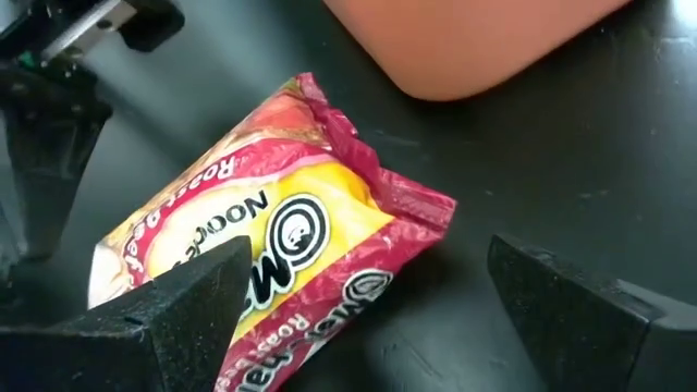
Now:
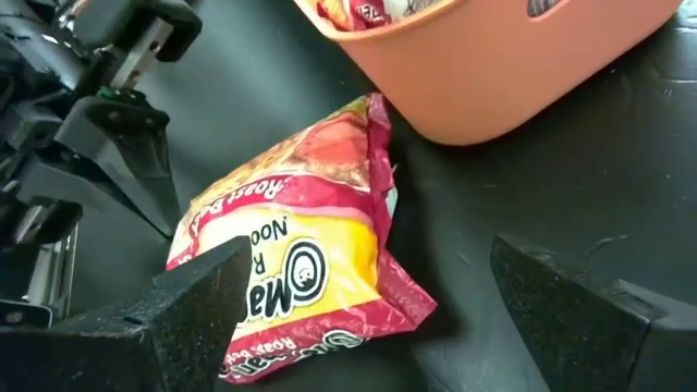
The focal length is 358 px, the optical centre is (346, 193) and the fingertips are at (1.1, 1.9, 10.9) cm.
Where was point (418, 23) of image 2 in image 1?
out of view
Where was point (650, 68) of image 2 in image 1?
[641, 27]
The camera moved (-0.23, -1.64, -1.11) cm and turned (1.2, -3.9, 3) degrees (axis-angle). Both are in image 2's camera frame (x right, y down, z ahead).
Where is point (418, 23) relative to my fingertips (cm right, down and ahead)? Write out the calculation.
Match in image 1: out of view, so can't triangulate
Depth ~ 9.8 cm
Right of the camera = (x - centre x) * depth / focal length = (418 - 346) * 9.8 / 358 = 2.0 cm
Down from the camera = (y - centre y) * depth / focal length = (23 - 193) * 9.8 / 358 = -4.7 cm
Offset = (right, down, depth) - fingertips = (2.0, -4.7, 9.8) - (1.1, 1.9, 10.9) = (0.9, -6.6, -1.1) cm
Between the fingers? no
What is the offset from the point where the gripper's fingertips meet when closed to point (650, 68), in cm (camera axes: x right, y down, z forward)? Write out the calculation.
Match in image 1: (641, 27)
Lens distortion: small
With the camera's turn undone = (641, 27) rotated by (-1.2, 3.9, -3) degrees = (671, 10)
Shift in y = 10 - 68 = -58 px
Pixels from centre = 10 - 193 = -183 px
Depth = (focal length * move down - pixels from centre * move ahead) / shift = (358 * (-1.64) - (-183) * (-1.11)) / (-58) = (-587.12 - 203.13) / (-58) = -790.25 / (-58) = 13.6 cm
Right of the camera ~ 11.8 cm
Down from the camera ~ -4.8 cm
Offset = (right, down, depth) - fingertips = (11.8, -4.8, 13.6) - (1.1, 1.9, 10.9) = (10.7, -6.7, 2.7) cm
Between the fingers? no
